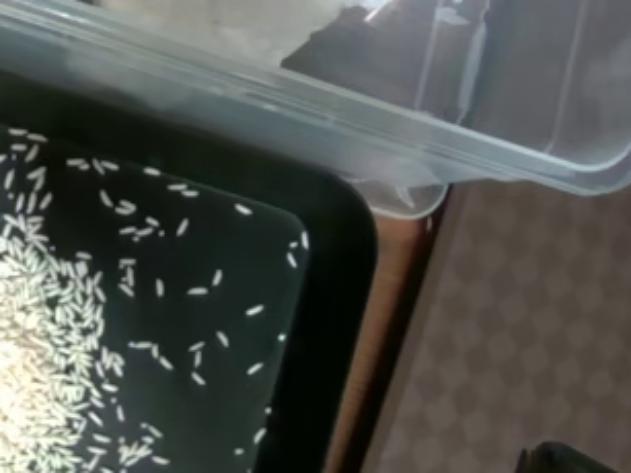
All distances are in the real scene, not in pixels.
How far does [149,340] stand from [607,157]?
0.163 metres

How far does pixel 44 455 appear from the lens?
0.231 meters

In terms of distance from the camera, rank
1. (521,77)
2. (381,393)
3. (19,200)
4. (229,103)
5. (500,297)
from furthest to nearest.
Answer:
(500,297) → (381,393) → (521,77) → (19,200) → (229,103)

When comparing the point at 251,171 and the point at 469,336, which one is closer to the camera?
the point at 251,171

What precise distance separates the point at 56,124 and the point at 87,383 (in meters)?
0.096

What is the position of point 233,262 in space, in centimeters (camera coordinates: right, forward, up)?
(-3.3, 26.0, -1.0)

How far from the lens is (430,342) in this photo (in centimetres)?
28.9

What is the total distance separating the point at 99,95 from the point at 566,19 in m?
0.160

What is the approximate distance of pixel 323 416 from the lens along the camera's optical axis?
24.6 centimetres

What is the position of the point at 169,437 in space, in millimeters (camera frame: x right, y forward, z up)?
(-56, 248, -76)

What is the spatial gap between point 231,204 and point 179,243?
26mm

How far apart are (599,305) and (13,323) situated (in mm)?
253

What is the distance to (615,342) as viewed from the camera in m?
0.324

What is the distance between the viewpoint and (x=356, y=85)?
0.924 ft

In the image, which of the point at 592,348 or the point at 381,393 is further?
the point at 592,348

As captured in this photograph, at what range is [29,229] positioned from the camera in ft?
0.762

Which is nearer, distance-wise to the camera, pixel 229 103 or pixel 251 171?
pixel 229 103

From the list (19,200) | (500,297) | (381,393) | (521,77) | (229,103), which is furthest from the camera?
(500,297)

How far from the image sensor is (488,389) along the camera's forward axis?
299mm

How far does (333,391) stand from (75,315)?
9.9cm

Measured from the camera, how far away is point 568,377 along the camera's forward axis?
1.029 feet

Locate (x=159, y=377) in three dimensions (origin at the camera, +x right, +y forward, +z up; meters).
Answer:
(-0.060, 0.248, -0.054)

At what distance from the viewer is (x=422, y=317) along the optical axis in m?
0.288
